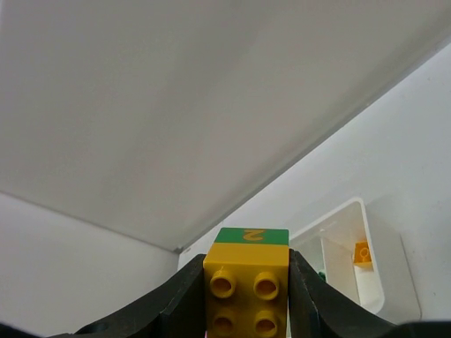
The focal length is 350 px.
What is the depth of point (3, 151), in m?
0.752
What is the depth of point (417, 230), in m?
0.438
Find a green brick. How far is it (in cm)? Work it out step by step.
Pixel: (246, 236)
Edges: (218, 234), (288, 237)
Apparent size = √((288 - 218)² + (237 - 234)²) = 70 px
Actual size ≈ 3.1 cm
Depth = focal length · actual size / apparent size = 350 · 3.1 / 70 = 15.5 cm
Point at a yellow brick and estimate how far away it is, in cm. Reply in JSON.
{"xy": [244, 274], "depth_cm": 12.6}
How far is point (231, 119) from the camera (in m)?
0.666
